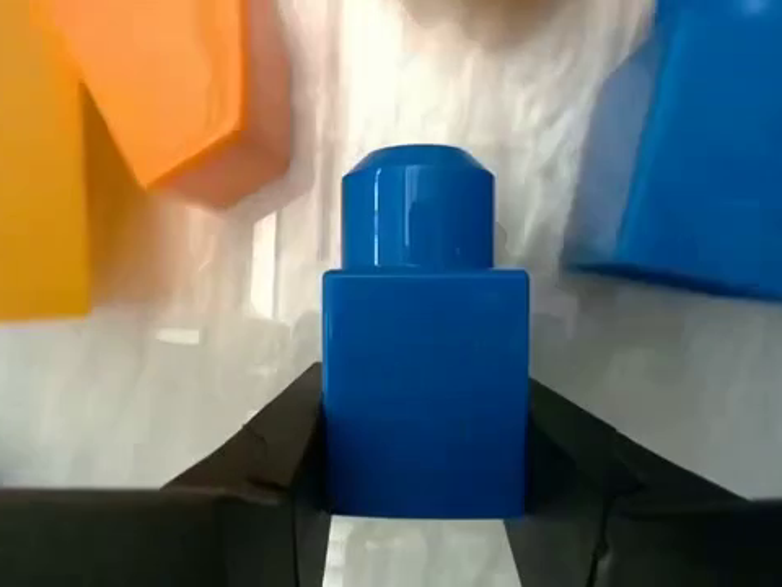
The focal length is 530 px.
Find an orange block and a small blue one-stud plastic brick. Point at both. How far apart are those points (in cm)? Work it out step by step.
Orange block: pixel (181, 59), depth ≈ 8.2 cm
Small blue one-stud plastic brick: pixel (427, 312), depth ≈ 7.9 cm
Difference in the image plane ≈ 5.4 cm
Depth difference = 8.2 - 7.9 = 0.3 cm
Total distance = √(difference in the image plane² + depth difference²) = √(5.4² + 0.3²) = 5.4 cm
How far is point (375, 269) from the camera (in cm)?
8.2
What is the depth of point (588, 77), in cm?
10.7
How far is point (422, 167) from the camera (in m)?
0.080
